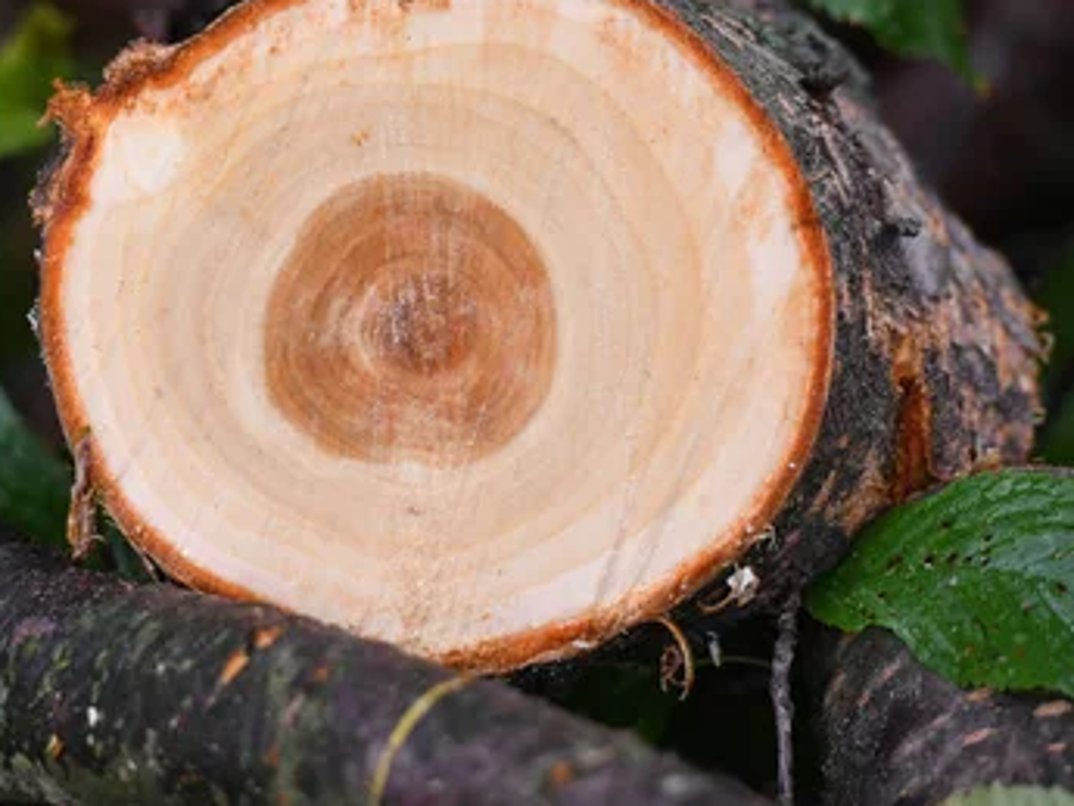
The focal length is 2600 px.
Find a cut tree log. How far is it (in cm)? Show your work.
Location: (505, 294)
Edge pixels: (48, 256), (1038, 350)
Size in the image = sqrt((1038 - 48)^2 + (350 - 256)^2) = 994 px
True size ≈ 19.7 cm
Depth = focal length * true size / size in the image = 2600 * 19.7 / 994 = 51.5 cm
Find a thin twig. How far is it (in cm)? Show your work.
Location: (786, 692)
Edge pixels: (782, 804), (795, 595)
Size in the image = sqrt((795 - 782)^2 + (804 - 595)^2) = 209 px
True size ≈ 4.4 cm
Depth = focal length * true size / size in the image = 2600 * 4.4 / 209 = 54.7 cm
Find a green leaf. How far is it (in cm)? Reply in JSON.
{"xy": [1044, 589], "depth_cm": 52.1}
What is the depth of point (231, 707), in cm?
48.4
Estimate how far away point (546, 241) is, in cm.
51.0
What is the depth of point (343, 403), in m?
0.517
